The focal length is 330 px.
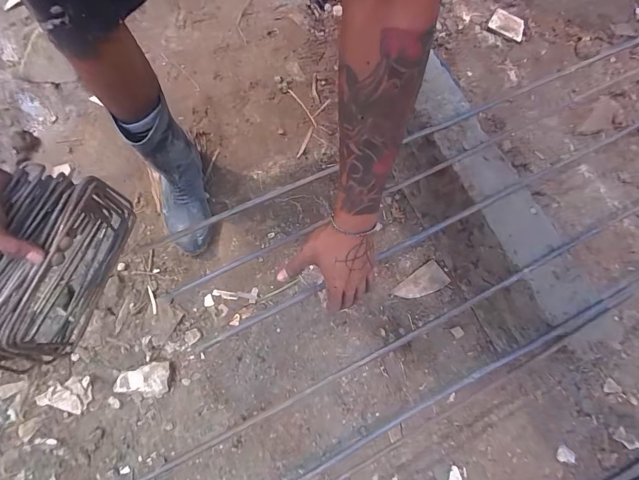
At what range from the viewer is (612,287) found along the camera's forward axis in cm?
76.7

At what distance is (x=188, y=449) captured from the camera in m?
0.62

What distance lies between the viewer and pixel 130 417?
64.0cm

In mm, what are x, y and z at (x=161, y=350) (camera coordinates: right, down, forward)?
(-321, 224, 675)

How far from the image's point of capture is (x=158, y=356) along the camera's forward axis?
66.8 centimetres

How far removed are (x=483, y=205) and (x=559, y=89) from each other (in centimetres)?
62.7

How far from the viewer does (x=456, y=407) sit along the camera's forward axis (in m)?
0.67

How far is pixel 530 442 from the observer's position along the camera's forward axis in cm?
66.7

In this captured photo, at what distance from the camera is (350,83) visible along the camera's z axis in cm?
28.0

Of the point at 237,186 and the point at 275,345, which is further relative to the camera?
the point at 237,186

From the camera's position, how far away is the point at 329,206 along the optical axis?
751 mm

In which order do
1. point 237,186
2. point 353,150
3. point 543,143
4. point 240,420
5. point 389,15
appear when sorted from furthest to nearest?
point 543,143 > point 237,186 > point 240,420 > point 353,150 > point 389,15

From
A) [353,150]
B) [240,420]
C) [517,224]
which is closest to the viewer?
[353,150]

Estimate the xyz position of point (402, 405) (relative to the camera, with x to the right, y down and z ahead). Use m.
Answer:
(0.168, 0.335, 0.673)

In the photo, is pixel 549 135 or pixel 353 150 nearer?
pixel 353 150

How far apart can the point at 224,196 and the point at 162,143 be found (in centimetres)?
20.6

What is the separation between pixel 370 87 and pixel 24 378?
2.637ft

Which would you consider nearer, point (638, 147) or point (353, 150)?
point (353, 150)

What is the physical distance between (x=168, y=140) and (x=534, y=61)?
98.7 cm

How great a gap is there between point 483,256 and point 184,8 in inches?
39.48

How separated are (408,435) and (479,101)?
84.1cm

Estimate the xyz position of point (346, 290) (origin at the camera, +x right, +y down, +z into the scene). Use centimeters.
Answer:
(3.5, 6.5, 42.8)

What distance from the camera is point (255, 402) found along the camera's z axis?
644 mm
